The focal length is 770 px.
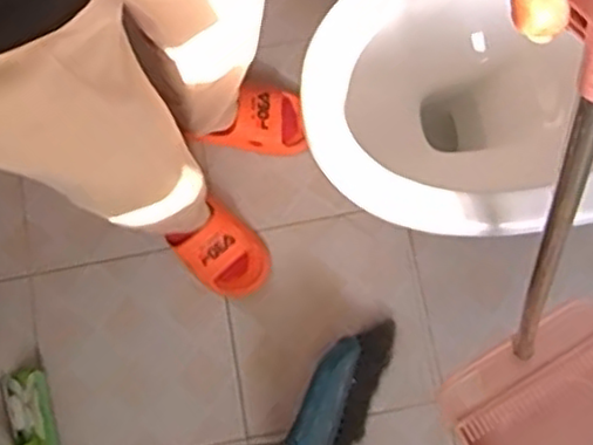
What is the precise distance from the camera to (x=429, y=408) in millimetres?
1224

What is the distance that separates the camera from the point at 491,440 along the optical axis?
3.063 ft

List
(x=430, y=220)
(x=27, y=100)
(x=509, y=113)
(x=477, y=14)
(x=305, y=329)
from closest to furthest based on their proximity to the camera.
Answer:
1. (x=27, y=100)
2. (x=430, y=220)
3. (x=477, y=14)
4. (x=509, y=113)
5. (x=305, y=329)

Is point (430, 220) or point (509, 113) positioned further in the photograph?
point (509, 113)

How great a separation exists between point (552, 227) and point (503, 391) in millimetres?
395

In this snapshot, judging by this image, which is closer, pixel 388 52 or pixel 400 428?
pixel 388 52

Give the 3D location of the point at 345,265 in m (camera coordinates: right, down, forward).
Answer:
(0.081, 0.066, 1.280)

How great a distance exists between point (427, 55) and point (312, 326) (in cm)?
47.8

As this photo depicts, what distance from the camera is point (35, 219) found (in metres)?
1.307

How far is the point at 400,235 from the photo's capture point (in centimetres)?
127.2

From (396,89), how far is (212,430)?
0.597 m

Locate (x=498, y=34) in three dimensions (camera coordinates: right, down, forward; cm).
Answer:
(27.7, -25.8, 102.2)

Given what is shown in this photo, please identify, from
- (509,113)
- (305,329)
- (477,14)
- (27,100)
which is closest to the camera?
(27,100)

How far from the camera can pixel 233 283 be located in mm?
1252

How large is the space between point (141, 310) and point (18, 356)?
0.204m

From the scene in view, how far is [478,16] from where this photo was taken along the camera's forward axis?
1004mm

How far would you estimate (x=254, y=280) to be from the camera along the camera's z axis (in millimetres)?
1244

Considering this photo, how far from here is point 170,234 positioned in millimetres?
1234

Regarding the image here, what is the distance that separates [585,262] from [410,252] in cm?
27.6

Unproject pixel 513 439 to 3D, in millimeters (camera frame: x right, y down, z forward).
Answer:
(255, 249, 932)

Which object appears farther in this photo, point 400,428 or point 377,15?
point 400,428

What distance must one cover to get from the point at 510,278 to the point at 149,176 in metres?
0.695

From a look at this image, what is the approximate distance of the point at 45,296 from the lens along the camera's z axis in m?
1.303
